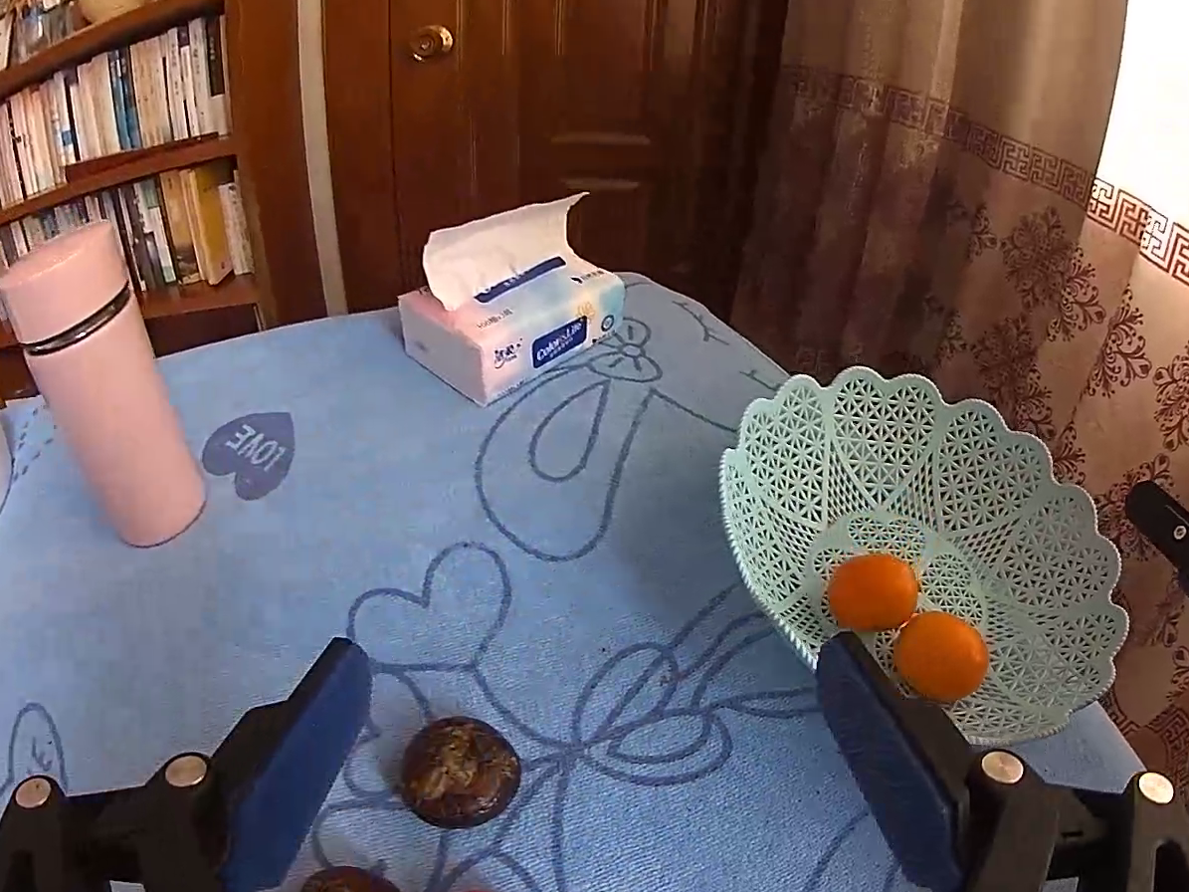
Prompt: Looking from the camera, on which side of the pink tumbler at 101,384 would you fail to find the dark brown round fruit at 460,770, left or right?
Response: Left.

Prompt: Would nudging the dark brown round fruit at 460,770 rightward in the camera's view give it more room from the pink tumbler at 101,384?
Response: Yes.

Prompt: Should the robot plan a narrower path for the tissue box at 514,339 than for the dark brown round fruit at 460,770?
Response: No.

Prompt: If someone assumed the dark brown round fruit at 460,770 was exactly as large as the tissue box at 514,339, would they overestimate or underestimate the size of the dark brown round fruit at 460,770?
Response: Overestimate.

